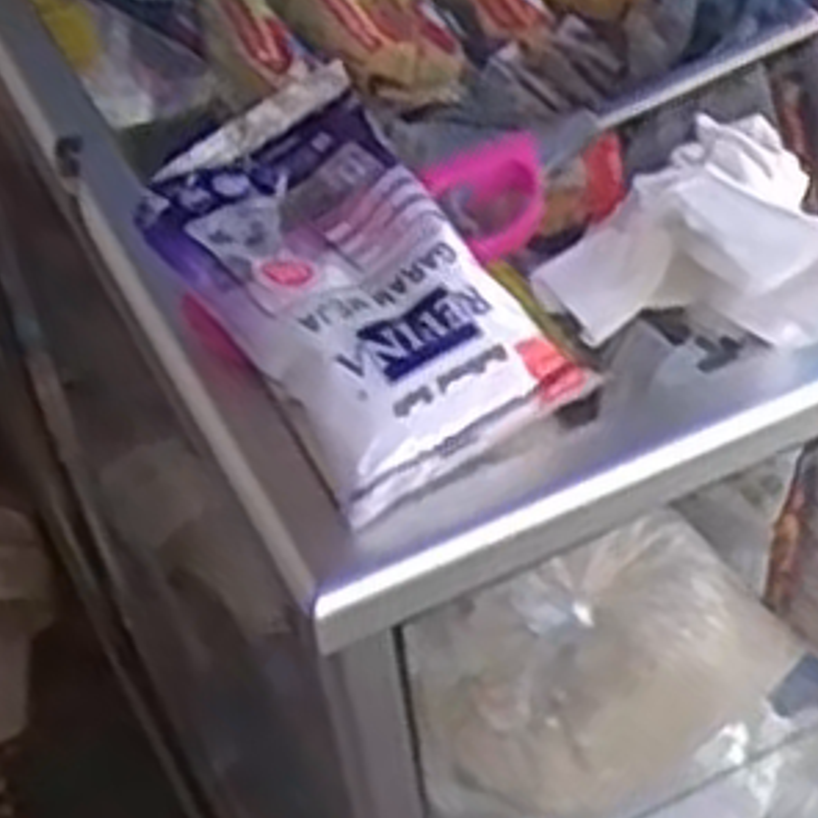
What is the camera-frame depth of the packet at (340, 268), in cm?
55.8
